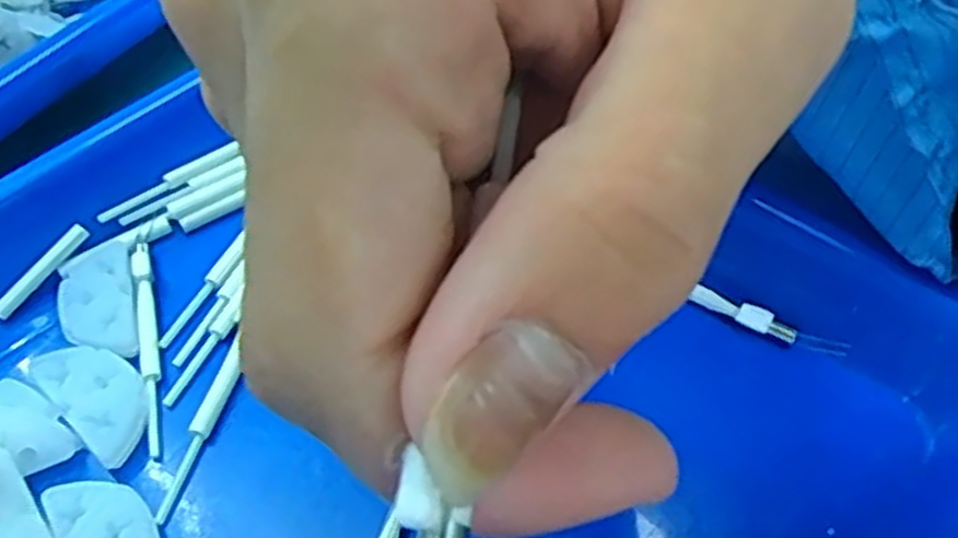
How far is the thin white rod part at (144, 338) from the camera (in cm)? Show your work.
Edge pixels: (140, 242), (158, 460)
True span ≈ 5.9 cm
Apparent span = sqrt((158 - 140)^2 + (460 - 242)^2) = 219 px
Focal length ≈ 860 px
Depth = focal length * true span / apparent span = 860 * 5.9 / 219 = 23.2 cm
